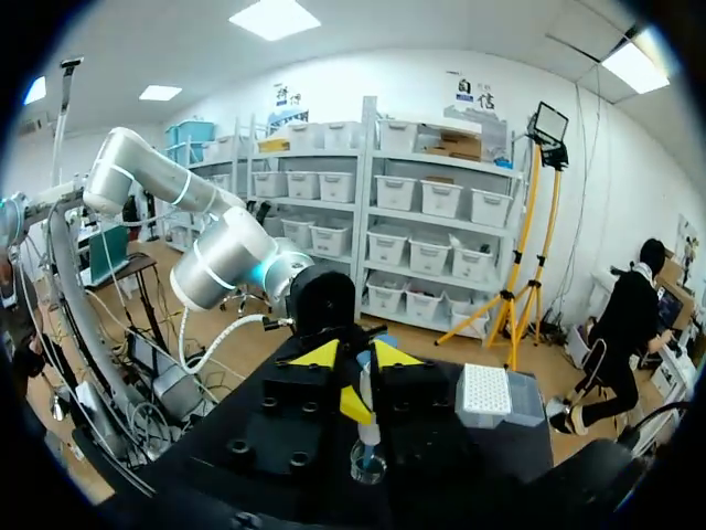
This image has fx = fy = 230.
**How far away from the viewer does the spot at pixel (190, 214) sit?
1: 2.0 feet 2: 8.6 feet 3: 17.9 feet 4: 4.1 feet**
2

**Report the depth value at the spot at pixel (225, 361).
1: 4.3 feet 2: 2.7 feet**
1

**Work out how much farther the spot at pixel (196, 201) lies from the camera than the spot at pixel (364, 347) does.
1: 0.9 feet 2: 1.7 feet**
1

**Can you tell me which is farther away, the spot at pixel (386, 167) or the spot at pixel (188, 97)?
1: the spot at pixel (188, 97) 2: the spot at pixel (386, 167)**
1

